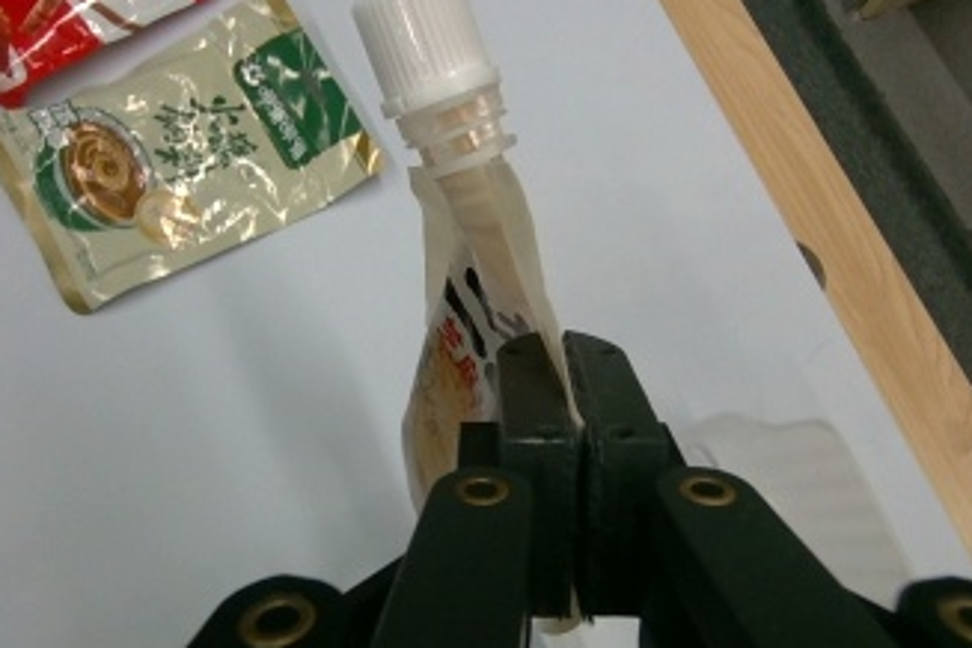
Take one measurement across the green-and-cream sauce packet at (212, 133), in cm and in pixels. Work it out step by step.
True size: about 17.4 cm
Endpoints: (25, 215), (333, 81)
Size in the image = sqrt((333 - 25)^2 + (215 - 81)^2) = 336 px
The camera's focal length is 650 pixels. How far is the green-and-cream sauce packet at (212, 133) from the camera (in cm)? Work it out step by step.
Distance from the camera = focal length * true size / size in the image = 650 * 17.4 / 336 = 33.7 cm
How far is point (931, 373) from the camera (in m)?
0.438
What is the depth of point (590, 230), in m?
0.393
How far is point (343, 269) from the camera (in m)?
0.355
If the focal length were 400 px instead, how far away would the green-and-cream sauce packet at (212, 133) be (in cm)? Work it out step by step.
Distance from the camera = focal length * true size / size in the image = 400 * 17.4 / 336 = 20.7 cm
